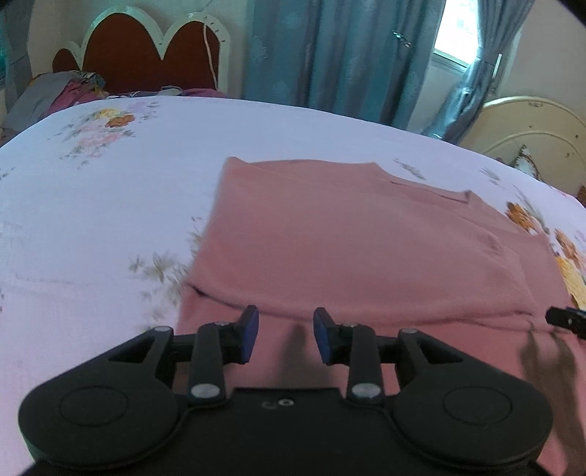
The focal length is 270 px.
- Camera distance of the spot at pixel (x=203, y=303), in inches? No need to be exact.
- 7 in
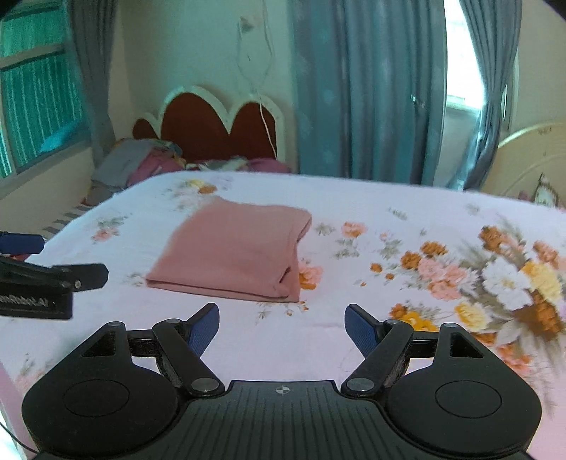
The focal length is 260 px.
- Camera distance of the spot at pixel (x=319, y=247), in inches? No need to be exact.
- 17 in
